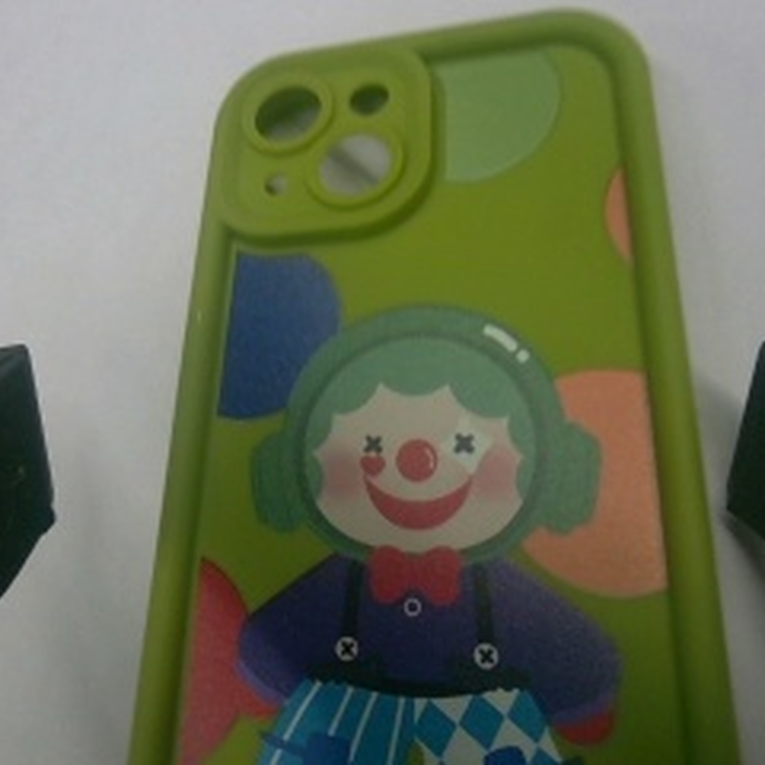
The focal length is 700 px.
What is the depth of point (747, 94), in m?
0.119
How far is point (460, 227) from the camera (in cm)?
11.1
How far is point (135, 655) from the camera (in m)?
0.110
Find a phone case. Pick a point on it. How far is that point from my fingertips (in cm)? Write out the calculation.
Where the fingertips would meet: at (394, 422), depth ≈ 11.2 cm
Phone case: at (438, 581), depth ≈ 9.2 cm
Forward = object depth − fingertip depth = 9.2 − 11.2 = -2.0 cm
Right of the fingertips ≈ 0.4 cm
Down from the fingertips ≈ 2.0 cm
Distance = √(forward² + right² + down²) = √((-2.0)² + 0.4² + 2.0²) = 2.9 cm
